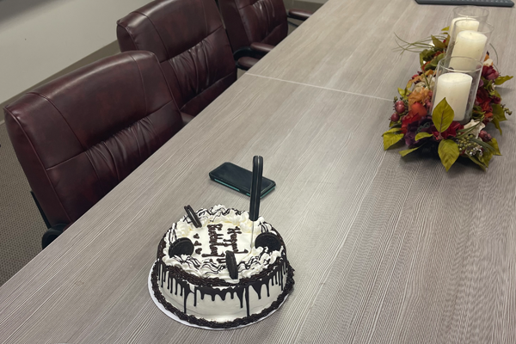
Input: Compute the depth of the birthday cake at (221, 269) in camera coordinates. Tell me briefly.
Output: From the lens, the birthday cake at (221, 269) is about 1.22 m away.
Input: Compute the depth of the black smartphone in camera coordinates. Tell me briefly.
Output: From the lens, the black smartphone is about 1.55 m away.
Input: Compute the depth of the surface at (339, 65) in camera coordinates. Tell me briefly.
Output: From the lens, the surface at (339, 65) is about 2.09 m away.
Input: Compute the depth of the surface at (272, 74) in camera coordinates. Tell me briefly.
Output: From the lens, the surface at (272, 74) is about 2.04 m away.
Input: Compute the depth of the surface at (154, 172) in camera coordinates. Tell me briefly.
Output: From the lens, the surface at (154, 172) is about 1.60 m away.
